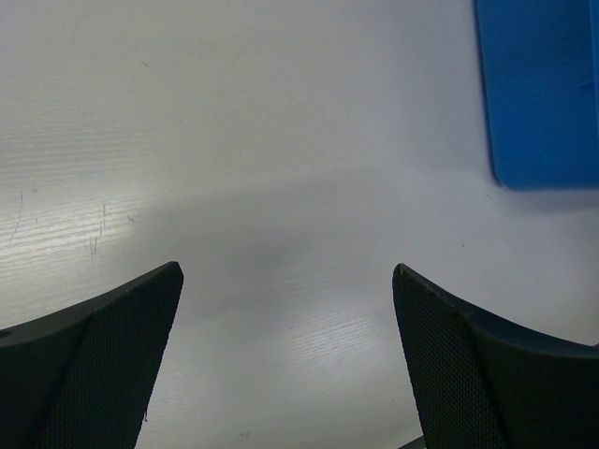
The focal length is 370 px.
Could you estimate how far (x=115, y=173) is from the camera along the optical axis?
0.287 metres

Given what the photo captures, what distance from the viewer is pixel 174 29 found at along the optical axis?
0.304m

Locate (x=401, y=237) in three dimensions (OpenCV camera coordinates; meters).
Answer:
(0.109, 0.010, 0.392)

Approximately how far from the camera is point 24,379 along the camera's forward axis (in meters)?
0.065

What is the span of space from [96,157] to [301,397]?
10.87 inches

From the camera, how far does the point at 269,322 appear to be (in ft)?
1.101

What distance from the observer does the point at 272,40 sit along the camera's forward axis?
33.7cm

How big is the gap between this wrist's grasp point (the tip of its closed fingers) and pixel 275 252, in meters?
0.189

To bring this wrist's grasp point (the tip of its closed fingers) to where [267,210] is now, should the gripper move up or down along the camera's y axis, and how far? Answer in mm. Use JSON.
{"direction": "up", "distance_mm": 33}

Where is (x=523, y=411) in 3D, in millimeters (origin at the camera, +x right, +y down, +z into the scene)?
(38, 31, 62)

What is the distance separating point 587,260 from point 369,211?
369mm

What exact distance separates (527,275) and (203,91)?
44.2 cm

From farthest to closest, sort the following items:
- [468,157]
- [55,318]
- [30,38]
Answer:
[468,157], [30,38], [55,318]

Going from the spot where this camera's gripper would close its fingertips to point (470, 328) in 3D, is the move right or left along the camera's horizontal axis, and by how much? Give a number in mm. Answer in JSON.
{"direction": "right", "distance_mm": 44}

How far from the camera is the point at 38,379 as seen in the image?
0.068 metres

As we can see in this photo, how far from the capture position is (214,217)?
317 mm

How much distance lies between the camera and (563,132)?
341mm

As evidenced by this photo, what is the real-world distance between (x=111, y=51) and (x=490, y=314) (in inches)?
12.56

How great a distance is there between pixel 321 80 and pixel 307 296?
0.208 meters

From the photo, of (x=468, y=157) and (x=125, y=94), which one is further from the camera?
(x=468, y=157)

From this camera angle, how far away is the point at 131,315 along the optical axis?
0.105 metres

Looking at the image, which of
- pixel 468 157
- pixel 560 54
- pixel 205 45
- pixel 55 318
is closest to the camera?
pixel 55 318

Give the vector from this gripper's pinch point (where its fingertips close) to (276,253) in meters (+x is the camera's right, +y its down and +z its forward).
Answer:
(-0.015, 0.006, 0.189)

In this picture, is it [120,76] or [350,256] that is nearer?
[120,76]

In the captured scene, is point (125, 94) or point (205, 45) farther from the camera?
point (205, 45)

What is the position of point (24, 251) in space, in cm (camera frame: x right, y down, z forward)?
(-20.0, 1.7, 26.5)

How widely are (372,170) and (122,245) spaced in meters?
0.243
